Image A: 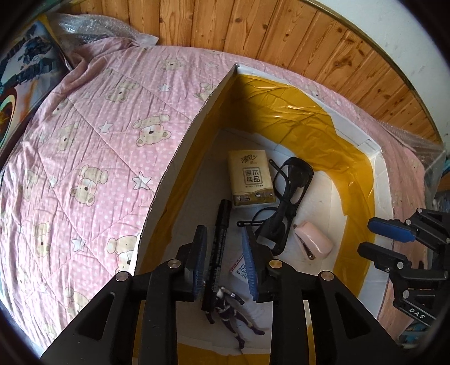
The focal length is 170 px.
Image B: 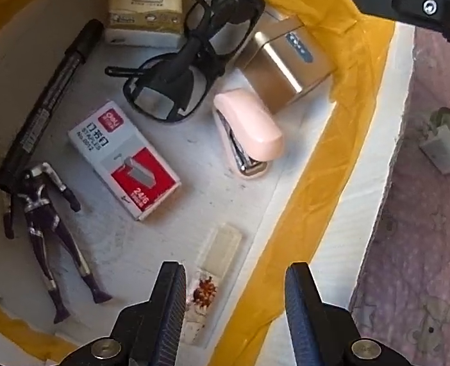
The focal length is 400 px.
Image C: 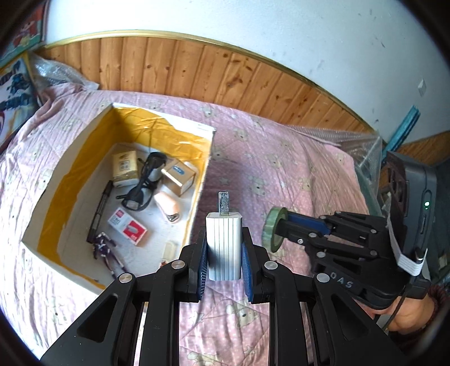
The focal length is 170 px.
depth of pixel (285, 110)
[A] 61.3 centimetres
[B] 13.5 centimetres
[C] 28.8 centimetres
A
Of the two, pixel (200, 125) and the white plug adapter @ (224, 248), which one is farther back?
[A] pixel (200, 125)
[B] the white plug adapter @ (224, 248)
A
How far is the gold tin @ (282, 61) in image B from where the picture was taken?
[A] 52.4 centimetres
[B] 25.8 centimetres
B
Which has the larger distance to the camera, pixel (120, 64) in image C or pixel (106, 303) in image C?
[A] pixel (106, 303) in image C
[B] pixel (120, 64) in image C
B
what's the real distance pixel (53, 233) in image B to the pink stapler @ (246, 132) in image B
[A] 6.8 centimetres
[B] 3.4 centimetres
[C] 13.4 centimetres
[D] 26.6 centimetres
C
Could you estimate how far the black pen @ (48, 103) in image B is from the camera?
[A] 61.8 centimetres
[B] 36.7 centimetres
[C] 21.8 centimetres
C
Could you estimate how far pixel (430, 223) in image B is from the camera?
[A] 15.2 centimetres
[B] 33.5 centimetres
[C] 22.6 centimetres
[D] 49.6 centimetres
B
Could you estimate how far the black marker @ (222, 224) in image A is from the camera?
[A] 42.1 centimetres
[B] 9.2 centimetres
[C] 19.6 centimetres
C
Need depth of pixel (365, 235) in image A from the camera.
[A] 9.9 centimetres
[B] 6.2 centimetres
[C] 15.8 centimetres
C
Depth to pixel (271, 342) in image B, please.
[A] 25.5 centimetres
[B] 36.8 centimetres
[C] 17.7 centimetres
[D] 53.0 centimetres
C
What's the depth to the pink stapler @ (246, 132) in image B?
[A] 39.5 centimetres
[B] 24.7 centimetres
B
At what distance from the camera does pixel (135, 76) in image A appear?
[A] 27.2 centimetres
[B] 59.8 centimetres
A
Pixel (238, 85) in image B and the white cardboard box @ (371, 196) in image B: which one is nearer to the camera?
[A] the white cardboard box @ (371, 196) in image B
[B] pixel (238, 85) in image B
A
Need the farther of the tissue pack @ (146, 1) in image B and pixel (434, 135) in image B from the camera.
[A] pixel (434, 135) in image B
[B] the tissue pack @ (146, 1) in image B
A
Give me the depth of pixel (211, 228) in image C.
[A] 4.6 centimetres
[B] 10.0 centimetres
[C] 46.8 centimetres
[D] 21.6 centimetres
B
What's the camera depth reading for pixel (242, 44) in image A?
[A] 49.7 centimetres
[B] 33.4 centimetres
B
